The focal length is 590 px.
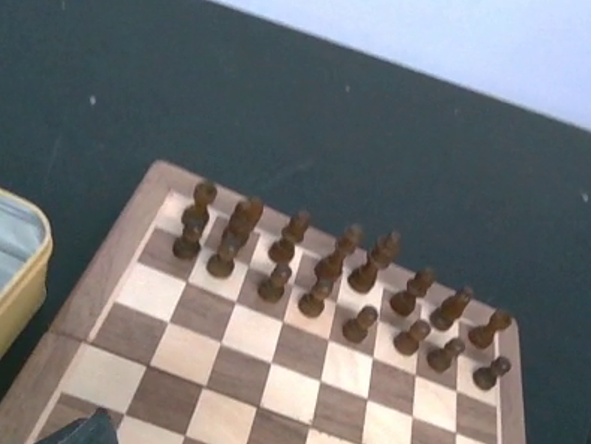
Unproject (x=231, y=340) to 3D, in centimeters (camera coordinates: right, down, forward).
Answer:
(-3.6, 6.7, 33.2)

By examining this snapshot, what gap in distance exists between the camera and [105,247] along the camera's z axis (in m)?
0.342

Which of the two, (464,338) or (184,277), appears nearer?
(184,277)

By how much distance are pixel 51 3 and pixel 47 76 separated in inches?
3.70

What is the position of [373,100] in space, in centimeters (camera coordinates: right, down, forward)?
(7.9, -12.2, 59.3)

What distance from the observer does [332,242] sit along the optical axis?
410 mm

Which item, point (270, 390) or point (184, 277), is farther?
point (184, 277)

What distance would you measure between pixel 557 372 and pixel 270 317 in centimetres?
25.0

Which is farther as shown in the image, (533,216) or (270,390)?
(533,216)

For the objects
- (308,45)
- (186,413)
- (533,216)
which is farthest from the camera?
(308,45)

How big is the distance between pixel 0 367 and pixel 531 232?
45.5 cm

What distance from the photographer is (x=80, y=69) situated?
1.526ft

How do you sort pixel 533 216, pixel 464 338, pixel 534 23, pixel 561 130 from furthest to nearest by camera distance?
pixel 561 130, pixel 534 23, pixel 533 216, pixel 464 338

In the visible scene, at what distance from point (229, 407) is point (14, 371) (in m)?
0.110

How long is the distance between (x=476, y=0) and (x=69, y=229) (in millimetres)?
500

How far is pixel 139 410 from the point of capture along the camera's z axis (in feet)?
0.948

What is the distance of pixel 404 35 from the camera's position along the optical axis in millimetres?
671

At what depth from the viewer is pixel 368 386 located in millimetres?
344

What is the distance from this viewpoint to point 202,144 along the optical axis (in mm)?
461

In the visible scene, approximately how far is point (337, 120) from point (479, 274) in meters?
0.192

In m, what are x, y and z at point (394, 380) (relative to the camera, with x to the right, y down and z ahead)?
(0.061, 0.098, 0.354)

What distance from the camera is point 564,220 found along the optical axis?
589mm

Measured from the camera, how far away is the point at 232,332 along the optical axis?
336mm
